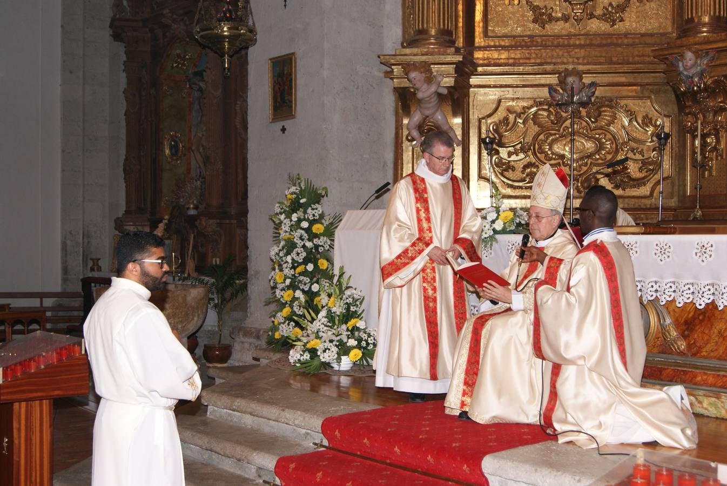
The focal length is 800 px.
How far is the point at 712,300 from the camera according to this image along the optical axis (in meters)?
5.09

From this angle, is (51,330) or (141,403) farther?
(51,330)

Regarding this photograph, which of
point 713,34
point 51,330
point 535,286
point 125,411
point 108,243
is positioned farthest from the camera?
point 108,243

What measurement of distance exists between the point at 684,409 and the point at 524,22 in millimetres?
5011

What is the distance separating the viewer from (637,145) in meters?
7.82

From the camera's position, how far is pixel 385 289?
5.75 meters

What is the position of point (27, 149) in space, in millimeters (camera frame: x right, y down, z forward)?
(-5711, -1585, 13688)

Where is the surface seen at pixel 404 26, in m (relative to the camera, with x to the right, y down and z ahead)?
(0.42, -2.25, 8.37)

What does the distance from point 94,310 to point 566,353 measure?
2280 mm

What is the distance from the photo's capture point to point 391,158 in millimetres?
8570

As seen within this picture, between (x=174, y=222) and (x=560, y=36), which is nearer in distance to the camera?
(x=560, y=36)

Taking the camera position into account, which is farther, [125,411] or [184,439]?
[184,439]

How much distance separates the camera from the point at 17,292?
13.2 metres

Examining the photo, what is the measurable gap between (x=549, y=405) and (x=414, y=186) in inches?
78.1

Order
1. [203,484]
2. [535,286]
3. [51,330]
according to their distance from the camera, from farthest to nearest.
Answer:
[51,330], [203,484], [535,286]

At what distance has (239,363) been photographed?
865 centimetres

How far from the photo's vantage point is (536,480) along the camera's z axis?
3699 millimetres

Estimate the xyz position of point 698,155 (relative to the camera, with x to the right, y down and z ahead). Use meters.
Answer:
(3.04, -0.79, 7.30)

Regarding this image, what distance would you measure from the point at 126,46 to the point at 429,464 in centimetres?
1165

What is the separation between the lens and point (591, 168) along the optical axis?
787cm

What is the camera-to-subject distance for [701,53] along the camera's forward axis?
279 inches

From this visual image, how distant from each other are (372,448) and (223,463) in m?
1.36

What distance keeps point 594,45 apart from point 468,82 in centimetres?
128
